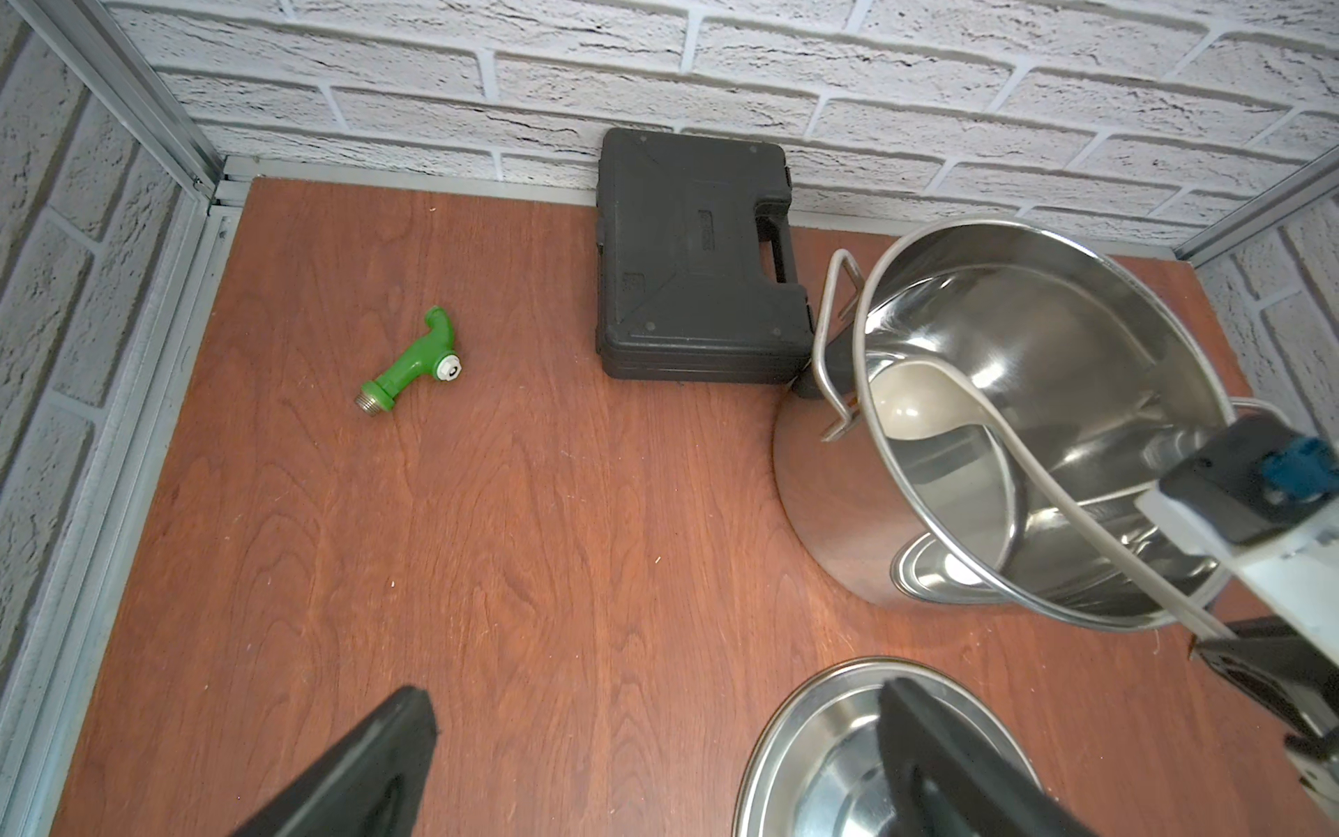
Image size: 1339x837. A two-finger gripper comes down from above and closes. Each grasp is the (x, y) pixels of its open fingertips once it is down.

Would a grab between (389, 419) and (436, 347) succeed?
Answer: No

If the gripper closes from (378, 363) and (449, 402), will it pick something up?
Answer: Yes

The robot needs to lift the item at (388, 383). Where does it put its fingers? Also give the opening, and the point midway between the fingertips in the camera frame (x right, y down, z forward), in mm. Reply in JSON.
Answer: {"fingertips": [[390, 357], [433, 395]], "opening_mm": 52, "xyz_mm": [-214, -44, 407]}

